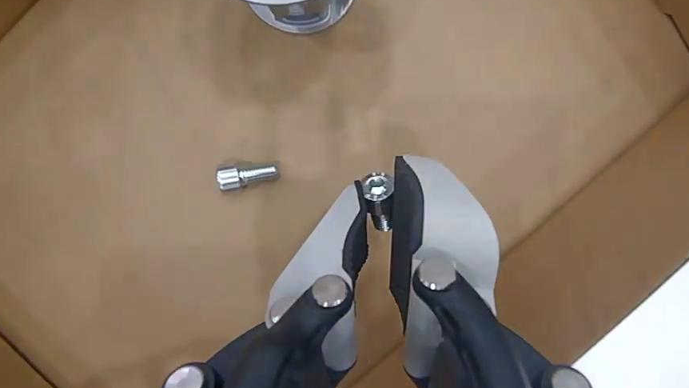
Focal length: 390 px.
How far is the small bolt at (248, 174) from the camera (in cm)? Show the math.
True size ≈ 2.3 cm
Endpoints: (216, 179), (278, 171)
Size in the image = √((278 − 216)² + (179 − 171)²) = 63 px
Distance = focal length × true size / size in the image = 390 × 2.3 / 63 = 14.2 cm
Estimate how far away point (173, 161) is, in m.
0.150
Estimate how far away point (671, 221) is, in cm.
12.2
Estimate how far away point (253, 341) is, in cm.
7.4
